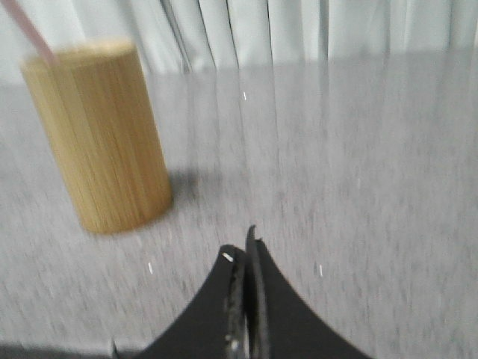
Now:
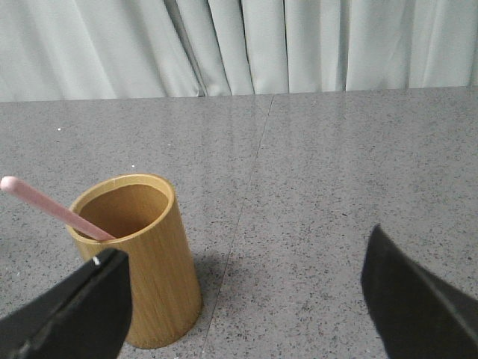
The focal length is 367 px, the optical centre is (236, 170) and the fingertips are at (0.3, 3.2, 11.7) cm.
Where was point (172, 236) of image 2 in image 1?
[134, 86]
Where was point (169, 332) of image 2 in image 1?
[132, 212]
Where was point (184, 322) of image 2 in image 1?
[150, 205]
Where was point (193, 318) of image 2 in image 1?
[160, 207]
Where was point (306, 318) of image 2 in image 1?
[282, 201]
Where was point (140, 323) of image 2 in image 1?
[99, 191]
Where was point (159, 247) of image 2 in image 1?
[117, 88]
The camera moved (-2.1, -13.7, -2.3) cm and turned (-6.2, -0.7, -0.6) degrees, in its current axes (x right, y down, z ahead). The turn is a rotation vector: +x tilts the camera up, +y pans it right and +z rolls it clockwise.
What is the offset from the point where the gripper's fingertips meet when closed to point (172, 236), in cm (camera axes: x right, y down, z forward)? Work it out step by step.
Same point in image 1: (134, 86)
Lens distortion: small
With the camera's turn undone = (134, 86) rotated by (6.2, 0.7, 0.6) degrees = (137, 42)
Shift in y = 42 - 236 = -194 px
Pixels from centre = 42 - 170 = -128 px
Depth = (focal length · move down - pixels from centre · move ahead) / shift = (367 · (-13.7) - (-128) · (-2.3)) / (-194) = (-5027.9 - 294.4) / (-194) = -5322.3 / (-194) = 27.4 cm
Right of the camera = (x - centre x) · depth / focal length = (172 - 236) · 27.4 / 367 = -4.8 cm
Down from the camera = (y - centre y) · depth / focal length = (236 - 170) · 27.4 / 367 = 4.9 cm
From the fingertips = (right, down, depth) - fingertips = (-4.8, 4.9, 27.4) - (0.3, 3.2, 11.7) = (-5.1, 1.7, 15.7) cm
Would closing now pinch that exact spot? no
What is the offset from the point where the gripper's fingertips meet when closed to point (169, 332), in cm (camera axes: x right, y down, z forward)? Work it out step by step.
Same point in image 1: (132, 212)
Lens distortion: small
With the camera's turn undone = (132, 212) rotated by (6.2, 0.7, 0.6) degrees = (137, 171)
Shift in y = 171 - 332 = -161 px
Pixels from centre = 171 - 170 = 1 px
Depth = (focal length · move down - pixels from centre · move ahead) / shift = (367 · (-13.7) - 1 · (-2.3)) / (-161) = (-5027.9 - (-2.3)) / (-161) = -5025.6 / (-161) = 31.2 cm
Right of the camera ≈ -5.7 cm
Down from the camera ≈ 13.6 cm
From the fingertips = (right, down, depth) - fingertips = (-5.7, 13.6, 31.2) - (0.3, 3.2, 11.7) = (-6.0, 10.4, 19.5) cm
Would closing now pinch that exact spot? no
